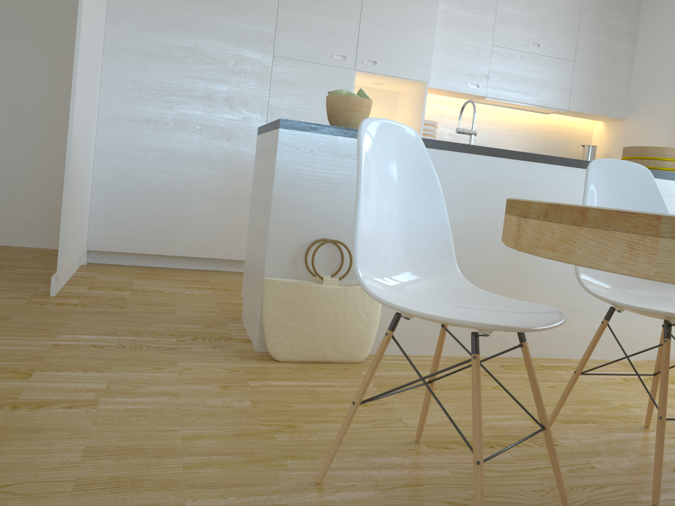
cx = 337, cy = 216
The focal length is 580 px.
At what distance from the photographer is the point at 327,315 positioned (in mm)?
2289

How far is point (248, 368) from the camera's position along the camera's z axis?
217cm

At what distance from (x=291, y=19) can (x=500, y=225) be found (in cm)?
229

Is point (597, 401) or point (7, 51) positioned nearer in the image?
point (597, 401)

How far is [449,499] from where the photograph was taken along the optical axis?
139cm

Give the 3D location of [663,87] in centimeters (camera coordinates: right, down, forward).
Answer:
(268, -106, 480)

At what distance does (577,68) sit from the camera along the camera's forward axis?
16.4 feet

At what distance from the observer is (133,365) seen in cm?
206

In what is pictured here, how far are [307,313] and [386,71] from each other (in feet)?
8.36

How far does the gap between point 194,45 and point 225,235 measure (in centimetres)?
130

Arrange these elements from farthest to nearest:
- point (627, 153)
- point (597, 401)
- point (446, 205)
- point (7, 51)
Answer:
point (7, 51), point (627, 153), point (446, 205), point (597, 401)

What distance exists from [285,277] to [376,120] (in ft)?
3.50

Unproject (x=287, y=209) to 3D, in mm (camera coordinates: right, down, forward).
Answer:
(-204, -26, 2360)

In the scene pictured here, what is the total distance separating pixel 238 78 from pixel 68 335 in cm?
225

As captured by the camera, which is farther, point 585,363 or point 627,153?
point 627,153

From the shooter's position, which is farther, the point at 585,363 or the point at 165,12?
the point at 165,12

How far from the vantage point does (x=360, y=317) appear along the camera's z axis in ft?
7.68

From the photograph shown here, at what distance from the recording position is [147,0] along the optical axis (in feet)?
12.5

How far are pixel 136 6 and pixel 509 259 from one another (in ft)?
9.35

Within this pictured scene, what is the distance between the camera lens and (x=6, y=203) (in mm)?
4234

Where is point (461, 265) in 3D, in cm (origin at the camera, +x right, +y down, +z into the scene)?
(55, 22, 260)

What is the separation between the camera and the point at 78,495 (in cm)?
124

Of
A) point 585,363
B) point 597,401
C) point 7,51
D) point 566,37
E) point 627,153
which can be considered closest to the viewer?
point 585,363
